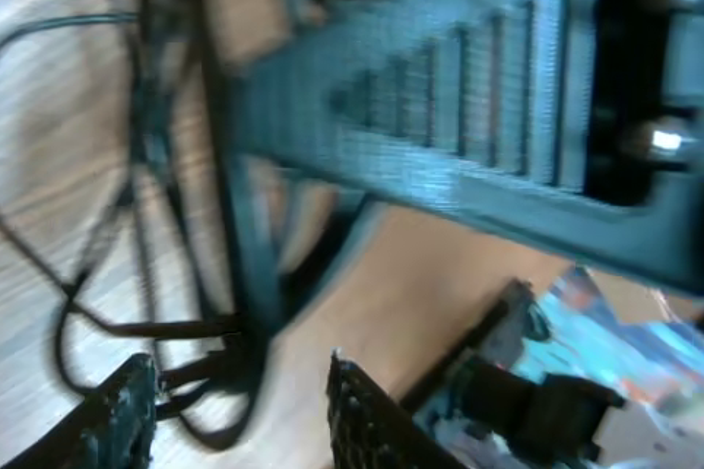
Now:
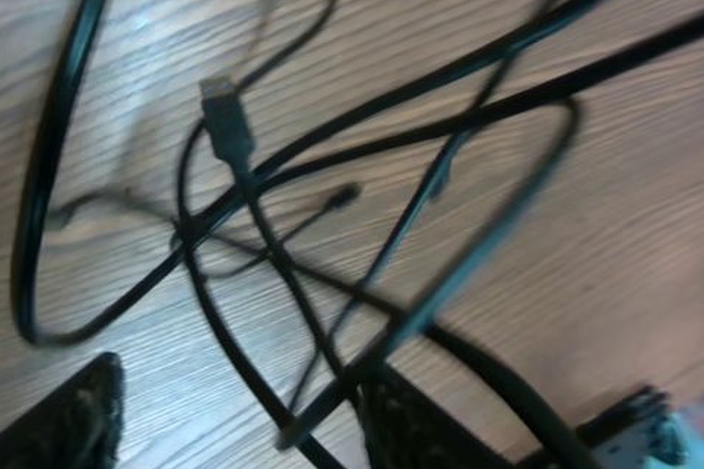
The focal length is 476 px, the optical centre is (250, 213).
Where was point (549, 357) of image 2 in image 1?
[429, 276]
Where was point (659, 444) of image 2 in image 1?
[533, 327]
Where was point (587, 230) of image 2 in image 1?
hidden
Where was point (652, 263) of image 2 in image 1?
hidden
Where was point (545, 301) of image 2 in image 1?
[414, 228]
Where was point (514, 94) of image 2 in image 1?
hidden
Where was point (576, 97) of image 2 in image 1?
hidden
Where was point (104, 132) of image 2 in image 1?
out of view
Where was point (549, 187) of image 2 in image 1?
hidden
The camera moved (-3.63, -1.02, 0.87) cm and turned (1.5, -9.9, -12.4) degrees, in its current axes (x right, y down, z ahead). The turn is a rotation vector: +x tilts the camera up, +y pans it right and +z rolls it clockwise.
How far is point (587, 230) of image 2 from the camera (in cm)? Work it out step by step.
Same point in image 1: hidden, so can't triangulate
Depth by eye: about 43.5 cm
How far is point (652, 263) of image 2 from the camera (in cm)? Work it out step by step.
Same point in image 1: hidden, so can't triangulate
Depth by eye: about 47.3 cm
